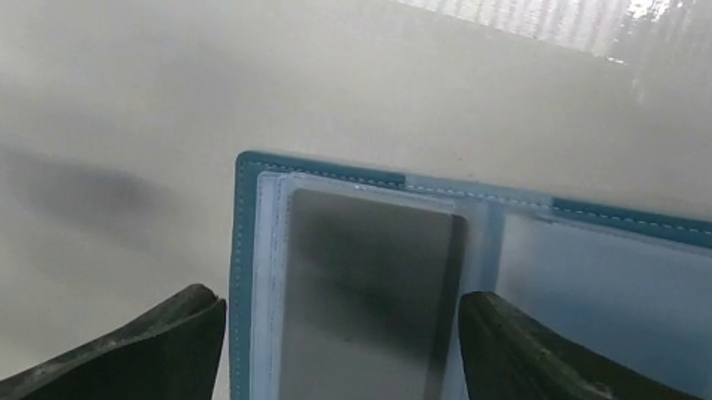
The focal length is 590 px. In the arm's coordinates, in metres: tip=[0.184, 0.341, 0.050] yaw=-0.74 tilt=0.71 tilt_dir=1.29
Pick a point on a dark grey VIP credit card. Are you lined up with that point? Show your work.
Dark grey VIP credit card: at (373, 268)
Spot straight below the gripper: (380, 261)
Gap right in the image ≈ -0.002 m
Gap up in the image ≈ -0.002 m
Image right, in the arm's axes = (cos(yaw), sin(yaw)) = (cos(-0.74), sin(-0.74)) = (0.738, -0.674)
Image up, in the arm's axes = (-sin(yaw), cos(yaw)) = (0.674, 0.738)
Move = gap right · image right + gap up · image up = -0.002 · (0.738, -0.674) + (-0.002) · (0.674, 0.738) = (-0.003, 0.000) m
Goal = tip + move = (0.184, 0.341) + (-0.003, 0.000) = (0.181, 0.341) m
Distance to move = √((-0.003)² + 0.000²) = 0.003 m
Lined up (within 0.02 m)? 0.003 < 0.02, so yes
